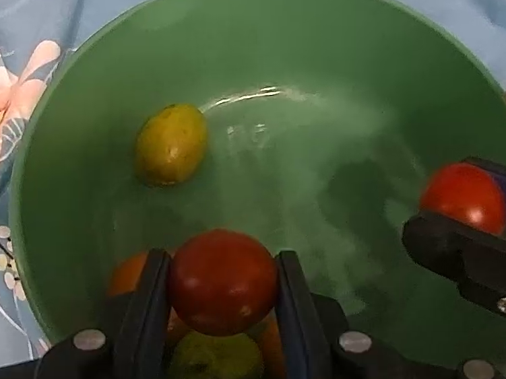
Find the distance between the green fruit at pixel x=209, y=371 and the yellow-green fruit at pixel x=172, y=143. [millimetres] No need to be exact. 110
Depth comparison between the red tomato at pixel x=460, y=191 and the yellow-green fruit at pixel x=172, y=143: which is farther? yellow-green fruit
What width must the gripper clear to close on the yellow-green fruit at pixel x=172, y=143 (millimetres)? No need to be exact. 35
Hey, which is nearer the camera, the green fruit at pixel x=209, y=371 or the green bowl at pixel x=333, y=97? green fruit
